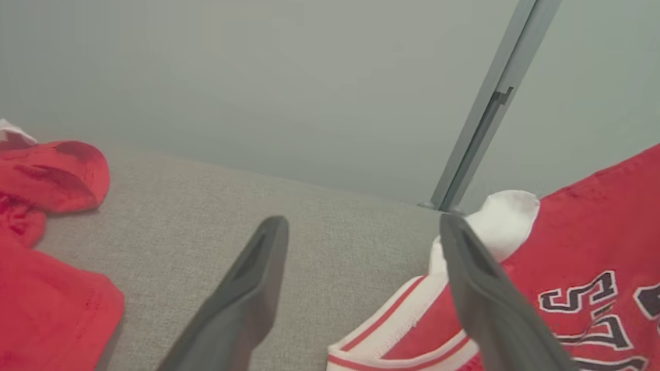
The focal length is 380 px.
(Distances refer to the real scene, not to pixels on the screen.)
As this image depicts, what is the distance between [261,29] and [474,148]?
44.2cm

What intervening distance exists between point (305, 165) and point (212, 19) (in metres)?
0.274

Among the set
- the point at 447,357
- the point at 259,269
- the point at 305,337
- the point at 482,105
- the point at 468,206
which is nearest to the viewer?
the point at 259,269

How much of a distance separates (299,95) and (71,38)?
1.106ft

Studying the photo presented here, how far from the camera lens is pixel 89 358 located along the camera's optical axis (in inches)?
6.96

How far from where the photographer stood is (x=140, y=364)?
199 millimetres

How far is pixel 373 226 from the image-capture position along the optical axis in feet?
1.241

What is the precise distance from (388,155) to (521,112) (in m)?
0.268

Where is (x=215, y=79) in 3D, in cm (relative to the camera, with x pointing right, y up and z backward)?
(-18.0, 16.8, -63.2)

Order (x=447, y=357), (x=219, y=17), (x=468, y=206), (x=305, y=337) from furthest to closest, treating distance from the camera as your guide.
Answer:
(x=468, y=206) > (x=219, y=17) > (x=305, y=337) > (x=447, y=357)

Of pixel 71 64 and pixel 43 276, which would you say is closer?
pixel 43 276

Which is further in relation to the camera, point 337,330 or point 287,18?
point 287,18

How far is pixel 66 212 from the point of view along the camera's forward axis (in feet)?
0.945

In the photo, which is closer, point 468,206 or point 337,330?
point 337,330

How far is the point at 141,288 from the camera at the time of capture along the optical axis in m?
0.240

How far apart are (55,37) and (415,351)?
66.4cm

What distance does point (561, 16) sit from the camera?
61.8 cm

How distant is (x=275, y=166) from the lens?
0.707m

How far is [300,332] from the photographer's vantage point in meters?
0.237

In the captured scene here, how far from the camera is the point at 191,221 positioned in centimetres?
31.3

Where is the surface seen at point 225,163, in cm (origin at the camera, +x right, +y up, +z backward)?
(-18.2, 3.8, -69.7)

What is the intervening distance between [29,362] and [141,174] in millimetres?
218

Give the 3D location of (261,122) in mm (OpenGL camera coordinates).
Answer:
(-114, 107, -669)
